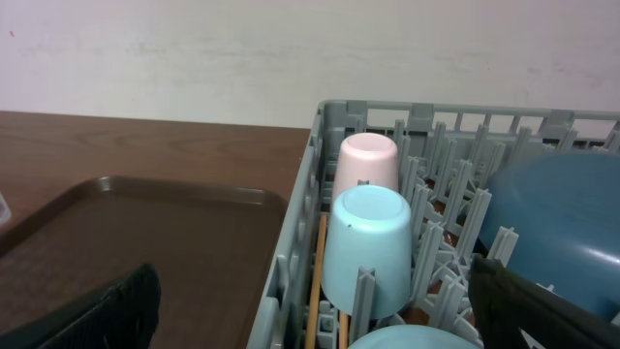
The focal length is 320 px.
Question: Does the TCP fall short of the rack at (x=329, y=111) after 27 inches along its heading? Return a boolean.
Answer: False

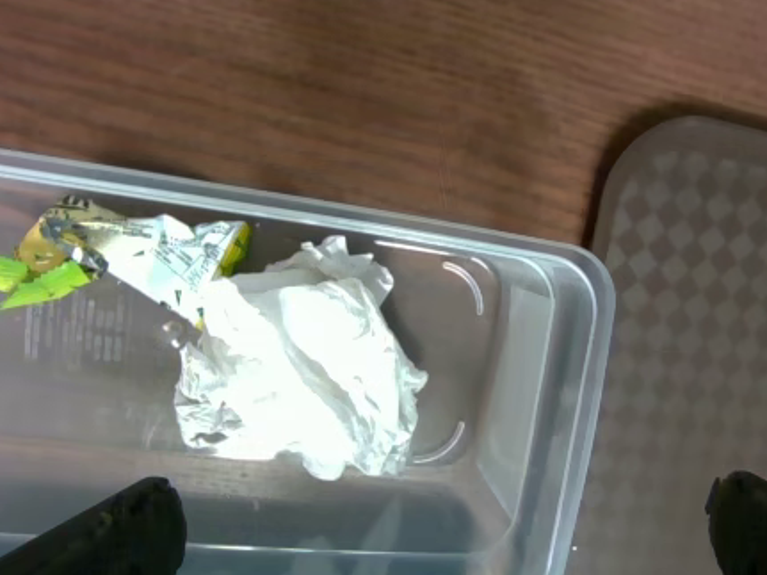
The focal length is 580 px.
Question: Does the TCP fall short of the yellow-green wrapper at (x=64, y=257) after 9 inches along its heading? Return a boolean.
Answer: False

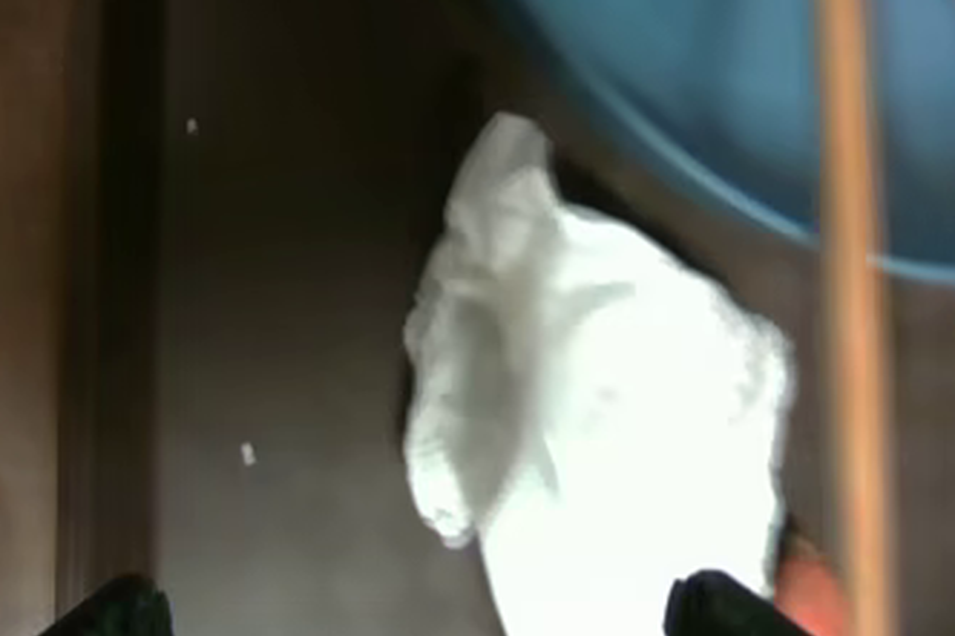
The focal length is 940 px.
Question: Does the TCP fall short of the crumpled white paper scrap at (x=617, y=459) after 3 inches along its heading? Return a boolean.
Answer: False

